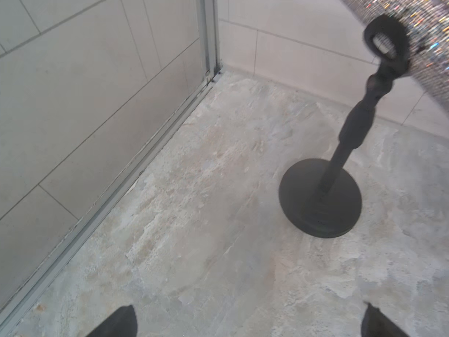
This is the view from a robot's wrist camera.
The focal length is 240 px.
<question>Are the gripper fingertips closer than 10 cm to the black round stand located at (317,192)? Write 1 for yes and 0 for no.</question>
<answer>0</answer>
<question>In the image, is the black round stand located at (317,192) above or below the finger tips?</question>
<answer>above</answer>
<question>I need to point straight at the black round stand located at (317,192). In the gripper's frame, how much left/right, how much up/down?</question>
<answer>right by 9.5 cm, down by 8.2 cm</answer>
